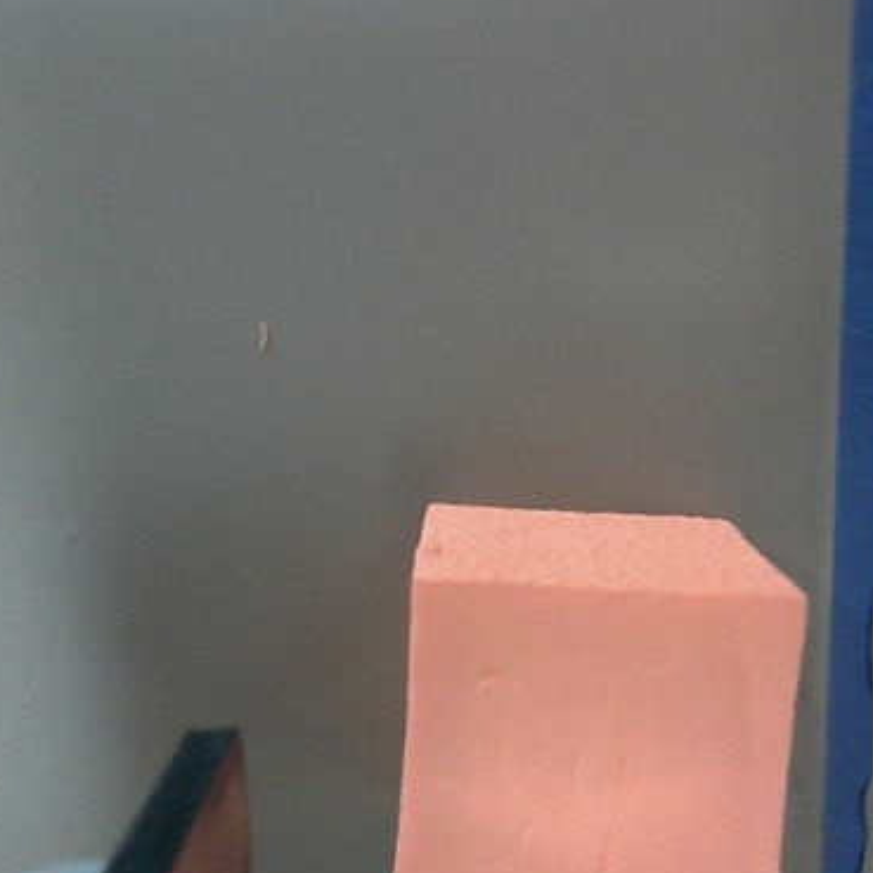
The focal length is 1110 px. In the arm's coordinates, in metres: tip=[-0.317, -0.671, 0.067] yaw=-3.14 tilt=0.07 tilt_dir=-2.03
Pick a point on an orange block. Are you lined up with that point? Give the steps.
Orange block: pixel (604, 663)
Where the gripper would land: (572, 746)
Gap right in the picture ~ 0.005 m
Gap up in the picture ~ 0.012 m
Picture right, in the arm's axes = (cos(yaw), sin(yaw)) = (cos(-3.14), sin(-3.14)) = (-1.000, -0.002)
Picture up, in the arm's axes = (-sin(yaw), cos(yaw)) = (0.002, -1.000)
Move = gap right * picture right + gap up * picture up = 0.005 * (-1.000, -0.002) + 0.012 * (0.002, -1.000) = (-0.005, -0.012) m
Goal = tip + move = (-0.317, -0.671) + (-0.005, -0.012) = (-0.322, -0.683) m
Distance to move = sqrt((-0.005)**2 + (-0.012)**2) = 0.013 m
Lined up (within 0.02 m)? 0.013 < 0.02, so yes
